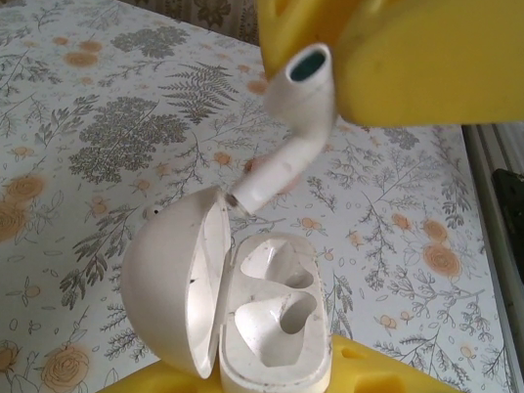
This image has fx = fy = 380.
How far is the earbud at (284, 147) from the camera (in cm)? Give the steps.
True span ≈ 2.9 cm
Edges: (264, 204), (323, 44)
Span in the image = √((323 − 264)² + (204 − 44)²) = 171 px
Distance = focal length × true span ÷ span in the image = 380 × 2.9 ÷ 171 = 6.4 cm
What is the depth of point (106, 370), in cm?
24.4
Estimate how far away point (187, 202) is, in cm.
7.8
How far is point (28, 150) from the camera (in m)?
0.36
